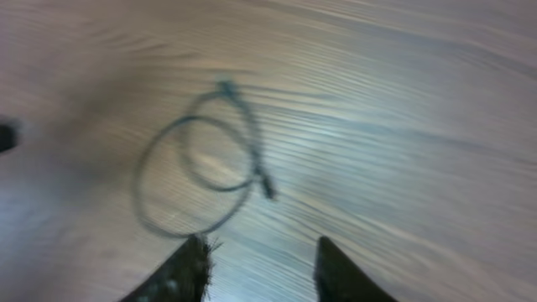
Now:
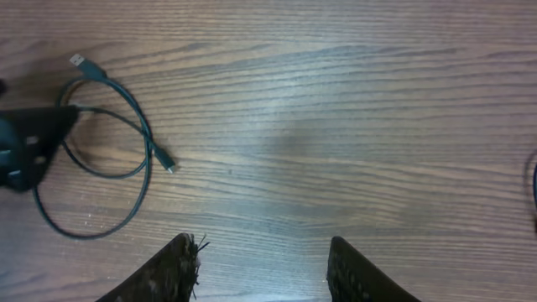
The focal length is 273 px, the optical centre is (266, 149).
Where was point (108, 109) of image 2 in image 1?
[229, 127]
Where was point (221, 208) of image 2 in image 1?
[302, 252]
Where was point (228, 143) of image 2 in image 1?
[329, 194]
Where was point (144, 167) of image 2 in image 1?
[242, 188]
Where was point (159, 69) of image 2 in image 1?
[288, 107]
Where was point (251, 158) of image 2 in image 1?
[347, 214]
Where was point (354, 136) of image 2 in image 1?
[458, 228]
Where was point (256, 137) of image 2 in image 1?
[358, 196]
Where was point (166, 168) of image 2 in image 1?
[263, 197]
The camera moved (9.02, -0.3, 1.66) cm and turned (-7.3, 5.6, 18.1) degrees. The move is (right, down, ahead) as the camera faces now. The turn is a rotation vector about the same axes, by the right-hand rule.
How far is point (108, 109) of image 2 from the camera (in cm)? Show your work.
Same point in image 1: (229, 127)
Lens distortion: small
Corrected for the turn = (229, 127) rotated by (7.3, -5.6, -18.1) degrees = (190, 109)
Disparity in x = 190 − 108 = 82 px
Pixels from centre = 190 − 266 = -76 px
Depth = (focal length × move right − pixels from centre × move ahead) ÷ disparity = (273 × 9.02 − (-76) × 1.66) ÷ 82 = (2462.46 − (-126.16)) ÷ 82 = 2588.62 ÷ 82 = 31.6 cm
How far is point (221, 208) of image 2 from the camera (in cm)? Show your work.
Same point in image 1: (302, 252)
Lens distortion: small
Corrected for the turn = (302, 252) rotated by (7.3, -5.6, -18.1) degrees = (298, 202)
Disparity in x = 298 − 221 = 77 px
Pixels from centre = 298 − 266 = 32 px
Depth = (focal length × move right − pixels from centre × move ahead) ÷ disparity = (273 × 9.02 − 32 × 1.66) ÷ 77 = (2462.46 − 53.12) ÷ 77 = 2409.34 ÷ 77 = 31.3 cm
